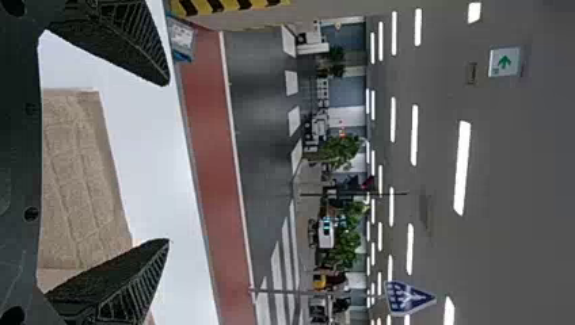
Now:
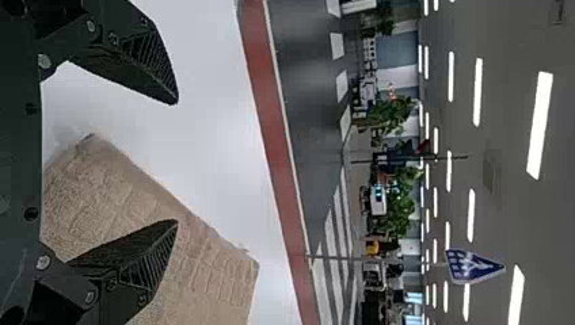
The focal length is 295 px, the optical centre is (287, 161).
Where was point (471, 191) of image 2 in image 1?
[410, 226]
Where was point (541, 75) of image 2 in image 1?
[462, 124]
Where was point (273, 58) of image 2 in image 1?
[226, 90]
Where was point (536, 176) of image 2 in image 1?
[460, 213]
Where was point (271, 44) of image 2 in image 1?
[225, 76]
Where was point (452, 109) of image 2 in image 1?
[393, 149]
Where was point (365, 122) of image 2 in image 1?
[316, 156]
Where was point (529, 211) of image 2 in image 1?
[457, 245]
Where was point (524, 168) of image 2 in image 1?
[451, 205]
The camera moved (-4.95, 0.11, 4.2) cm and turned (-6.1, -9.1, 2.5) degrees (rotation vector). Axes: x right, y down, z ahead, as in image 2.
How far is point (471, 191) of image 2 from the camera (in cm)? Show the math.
In image 1: (410, 226)
Lens distortion: small
Without the rotation = (410, 226) rotated by (6.1, 9.1, -2.5) degrees = (469, 191)
Shift in x = 469 - 471 = -2 px, too small to triangulate
Depth ≈ 635.2 cm
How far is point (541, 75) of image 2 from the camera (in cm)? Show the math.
In image 1: (462, 124)
Lens distortion: small
Without the rotation = (462, 124) rotated by (6.1, 9.1, -2.5) degrees = (535, 75)
Shift in x = 535 - 541 = -6 px, too small to triangulate
Depth ≈ 321.2 cm
